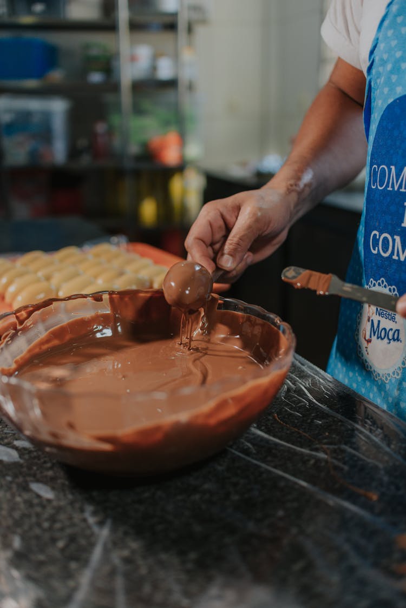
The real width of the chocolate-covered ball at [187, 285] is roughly 53 mm.
